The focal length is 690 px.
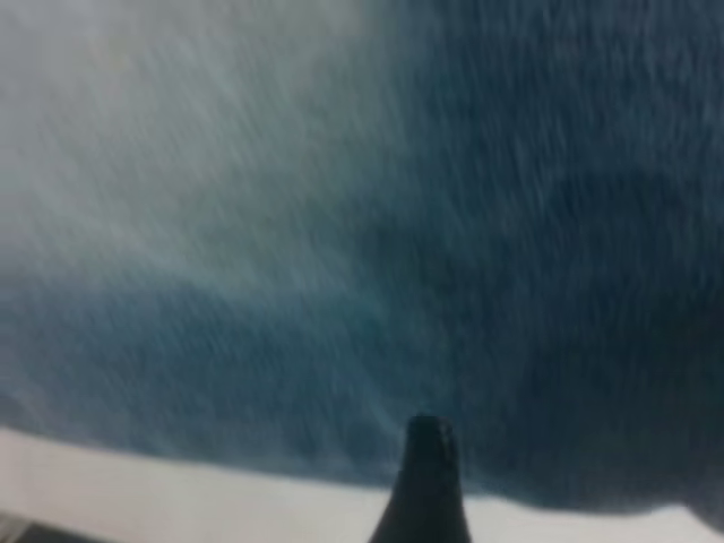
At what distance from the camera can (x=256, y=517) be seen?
20.3 centimetres

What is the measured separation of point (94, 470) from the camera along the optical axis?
0.226 meters

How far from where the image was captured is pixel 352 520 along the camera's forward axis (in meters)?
0.185

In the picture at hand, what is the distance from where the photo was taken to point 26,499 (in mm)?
261

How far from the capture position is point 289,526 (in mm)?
199

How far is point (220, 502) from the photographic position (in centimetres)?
20.7

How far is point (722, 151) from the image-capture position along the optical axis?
0.327 feet

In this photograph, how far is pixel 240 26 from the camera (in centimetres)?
11.3
